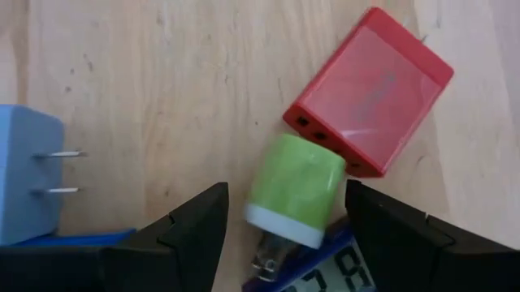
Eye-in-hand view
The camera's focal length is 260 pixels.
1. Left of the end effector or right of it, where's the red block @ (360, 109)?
Right
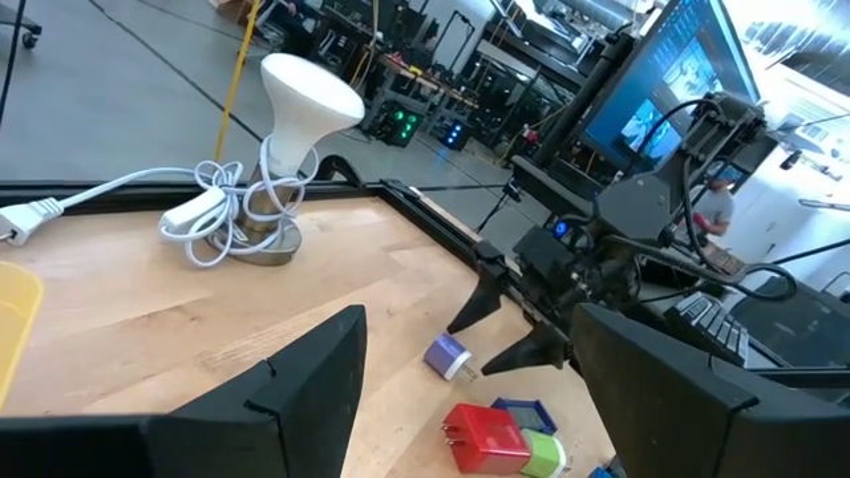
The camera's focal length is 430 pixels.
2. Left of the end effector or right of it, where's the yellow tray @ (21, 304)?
Left
